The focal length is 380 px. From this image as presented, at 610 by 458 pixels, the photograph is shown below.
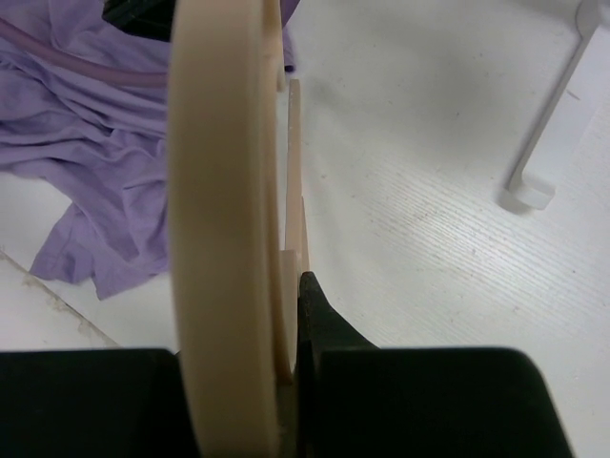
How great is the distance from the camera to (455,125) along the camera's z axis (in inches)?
13.09

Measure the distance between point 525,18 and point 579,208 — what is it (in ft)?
0.576

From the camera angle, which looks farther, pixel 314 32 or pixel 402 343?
pixel 314 32

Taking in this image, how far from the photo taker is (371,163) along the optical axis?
33.9 centimetres

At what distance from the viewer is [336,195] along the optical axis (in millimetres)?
341

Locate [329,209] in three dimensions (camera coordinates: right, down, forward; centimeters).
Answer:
(2.0, -2.0, 34.0)

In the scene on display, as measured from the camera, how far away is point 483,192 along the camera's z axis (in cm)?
32.4

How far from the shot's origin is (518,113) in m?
0.326

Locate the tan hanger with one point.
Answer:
[219, 191]

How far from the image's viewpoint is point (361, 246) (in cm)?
33.3

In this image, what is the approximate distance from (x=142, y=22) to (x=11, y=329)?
0.320 meters

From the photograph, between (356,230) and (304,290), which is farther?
(356,230)

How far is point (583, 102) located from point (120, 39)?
0.422 m

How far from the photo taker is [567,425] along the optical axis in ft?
0.975

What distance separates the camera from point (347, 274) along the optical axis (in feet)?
1.091

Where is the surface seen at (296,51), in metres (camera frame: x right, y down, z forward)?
(-0.010, -0.173, 0.359)

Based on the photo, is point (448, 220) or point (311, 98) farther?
point (311, 98)

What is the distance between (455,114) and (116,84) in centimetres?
32.0
